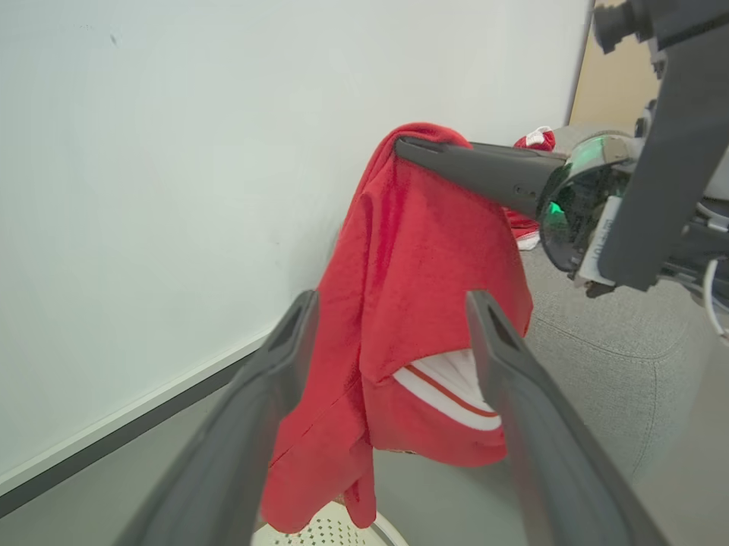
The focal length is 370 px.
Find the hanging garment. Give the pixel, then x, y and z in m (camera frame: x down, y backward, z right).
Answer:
[421,250], at (-0.012, -0.200, 0.032)

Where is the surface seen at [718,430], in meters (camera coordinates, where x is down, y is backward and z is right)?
(0.294, -0.595, 0.661)

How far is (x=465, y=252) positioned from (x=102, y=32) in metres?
0.528

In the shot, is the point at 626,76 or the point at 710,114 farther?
the point at 626,76

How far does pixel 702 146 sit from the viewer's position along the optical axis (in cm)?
11.0

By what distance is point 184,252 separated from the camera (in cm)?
61.2

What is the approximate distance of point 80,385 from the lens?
566 millimetres

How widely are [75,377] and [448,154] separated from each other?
0.645 m

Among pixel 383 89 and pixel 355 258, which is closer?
pixel 355 258

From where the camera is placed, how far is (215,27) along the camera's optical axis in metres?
0.531

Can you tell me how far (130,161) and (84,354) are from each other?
294mm

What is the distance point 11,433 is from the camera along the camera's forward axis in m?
0.520

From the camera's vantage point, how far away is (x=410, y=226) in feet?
0.657

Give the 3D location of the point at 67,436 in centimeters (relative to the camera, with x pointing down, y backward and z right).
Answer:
(25.7, -57.4, -46.7)

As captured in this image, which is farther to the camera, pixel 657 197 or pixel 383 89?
pixel 383 89

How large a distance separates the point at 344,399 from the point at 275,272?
1.823 ft

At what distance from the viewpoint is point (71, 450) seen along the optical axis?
0.573 metres

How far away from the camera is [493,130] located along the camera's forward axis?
44.15 inches
